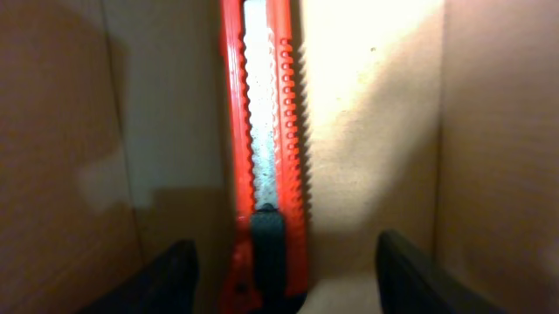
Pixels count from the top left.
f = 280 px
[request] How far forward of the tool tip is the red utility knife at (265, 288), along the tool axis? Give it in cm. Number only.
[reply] 0.6
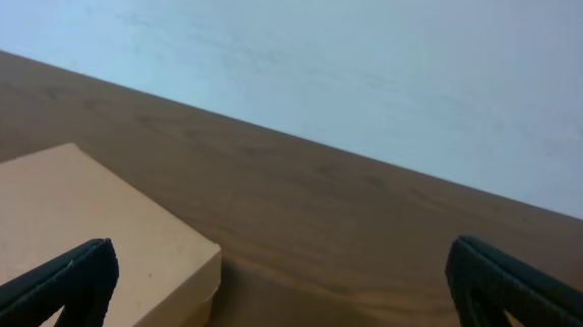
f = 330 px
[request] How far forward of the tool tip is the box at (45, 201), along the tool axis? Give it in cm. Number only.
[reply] 13.1
